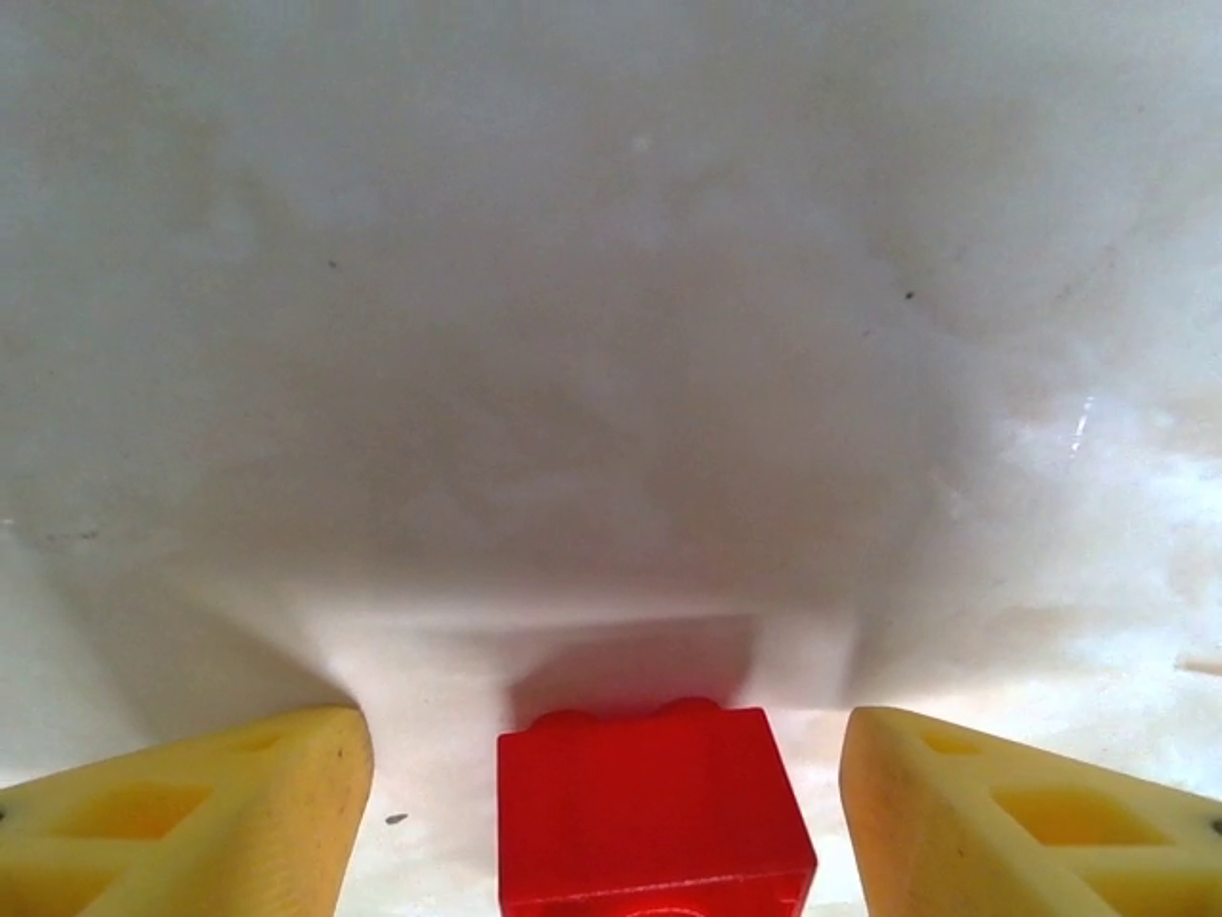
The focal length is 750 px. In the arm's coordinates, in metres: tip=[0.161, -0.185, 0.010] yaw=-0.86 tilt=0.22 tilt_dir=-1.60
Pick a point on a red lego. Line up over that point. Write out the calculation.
Red lego: at (663, 812)
Spot straight below the gripper: (603, 730)
Gap right in the image ≈ 0.004 m
Gap up in the image ≈ 0.007 m, after correcting for the viewing angle (in raw pixels, the point is below the landing spot)
Image right, in the arm's axes = (cos(yaw), sin(yaw)) = (cos(-0.86), sin(-0.86)) = (0.652, -0.758)
Image up, in the arm's axes = (-sin(yaw), cos(yaw)) = (0.758, 0.652)
Move = gap right × image right + gap up × image up = 0.004 × (0.652, -0.758) + 0.007 × (0.758, 0.652) = (0.008, 0.002) m
Goal = tip + move = (0.161, -0.185) + (0.008, 0.002) = (0.169, -0.183) m
Length of the move = √(0.008² + 0.002²) = 0.008 m
Lined up to begin with (within 0.02 m)? 0.008 < 0.02, so yes
